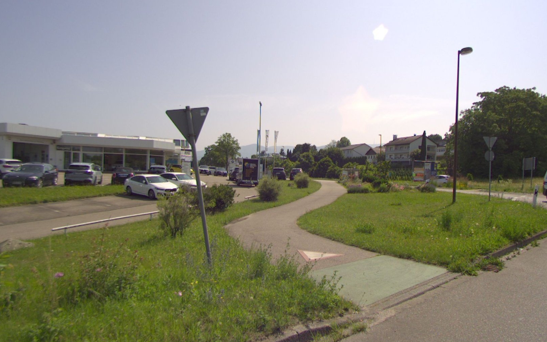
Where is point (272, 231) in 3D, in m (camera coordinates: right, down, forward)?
(-0.04, 1.74, 10.04)

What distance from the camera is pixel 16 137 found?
135 ft

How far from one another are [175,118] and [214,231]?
552 cm

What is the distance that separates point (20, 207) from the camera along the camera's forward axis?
716 inches

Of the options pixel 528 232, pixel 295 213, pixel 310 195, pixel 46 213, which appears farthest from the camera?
pixel 310 195

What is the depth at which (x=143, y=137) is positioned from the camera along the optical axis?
2214 inches

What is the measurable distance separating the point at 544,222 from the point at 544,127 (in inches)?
3182

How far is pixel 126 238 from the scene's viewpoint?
10142 millimetres

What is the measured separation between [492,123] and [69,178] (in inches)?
3269

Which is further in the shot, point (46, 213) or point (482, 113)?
point (482, 113)

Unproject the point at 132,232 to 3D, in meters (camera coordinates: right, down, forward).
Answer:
(-4.65, 1.96, 11.30)

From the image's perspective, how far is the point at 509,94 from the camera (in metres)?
77.0

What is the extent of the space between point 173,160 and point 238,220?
46.3 m

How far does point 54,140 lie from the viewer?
44.7 metres

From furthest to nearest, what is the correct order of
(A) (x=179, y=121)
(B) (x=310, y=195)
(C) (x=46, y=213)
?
(B) (x=310, y=195) > (C) (x=46, y=213) > (A) (x=179, y=121)

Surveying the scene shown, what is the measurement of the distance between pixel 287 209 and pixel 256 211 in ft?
5.65

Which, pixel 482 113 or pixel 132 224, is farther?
pixel 482 113

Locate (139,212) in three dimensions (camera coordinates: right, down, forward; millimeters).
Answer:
(-6523, 1960, 16574)

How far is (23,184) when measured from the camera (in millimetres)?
20700

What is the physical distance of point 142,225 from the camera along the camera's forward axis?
12468 mm

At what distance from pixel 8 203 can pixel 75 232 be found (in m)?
10.7

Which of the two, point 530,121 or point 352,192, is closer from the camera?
point 352,192

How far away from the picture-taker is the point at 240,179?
32.9 metres
